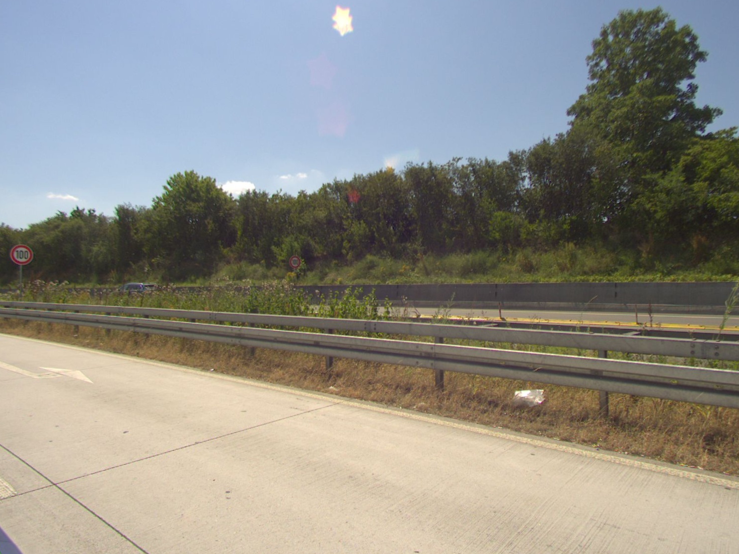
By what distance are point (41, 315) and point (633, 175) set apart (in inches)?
910

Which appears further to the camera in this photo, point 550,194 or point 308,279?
point 308,279

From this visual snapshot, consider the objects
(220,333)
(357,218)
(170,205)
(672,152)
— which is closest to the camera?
(220,333)

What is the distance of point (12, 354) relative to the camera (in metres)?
10.9

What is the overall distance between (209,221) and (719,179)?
32.3 m

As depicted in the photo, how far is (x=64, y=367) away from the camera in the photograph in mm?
8958

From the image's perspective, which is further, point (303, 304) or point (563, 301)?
point (563, 301)

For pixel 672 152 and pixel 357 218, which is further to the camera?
pixel 357 218

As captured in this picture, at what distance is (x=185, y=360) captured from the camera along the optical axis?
9227mm

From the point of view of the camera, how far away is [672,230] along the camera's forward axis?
1927cm

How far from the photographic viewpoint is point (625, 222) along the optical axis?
21553 mm

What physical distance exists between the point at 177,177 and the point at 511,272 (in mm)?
31011

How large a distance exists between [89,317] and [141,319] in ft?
5.01

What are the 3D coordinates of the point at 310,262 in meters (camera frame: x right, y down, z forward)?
(-3.87, -0.90, 32.21)

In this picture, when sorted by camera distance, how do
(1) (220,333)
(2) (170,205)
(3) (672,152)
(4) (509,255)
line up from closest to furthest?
(1) (220,333) → (3) (672,152) → (4) (509,255) → (2) (170,205)

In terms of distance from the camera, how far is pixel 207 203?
40.5 metres

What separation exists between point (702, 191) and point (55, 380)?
21.3m

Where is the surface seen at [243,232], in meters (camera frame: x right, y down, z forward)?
(-10.16, -3.54, 39.88)

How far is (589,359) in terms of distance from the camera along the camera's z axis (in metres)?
6.11

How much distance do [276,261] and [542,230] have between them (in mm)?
18159

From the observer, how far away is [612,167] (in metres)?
20.8

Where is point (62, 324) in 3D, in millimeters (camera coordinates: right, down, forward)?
(-8561, 1301, 13830)

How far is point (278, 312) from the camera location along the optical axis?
9560 mm
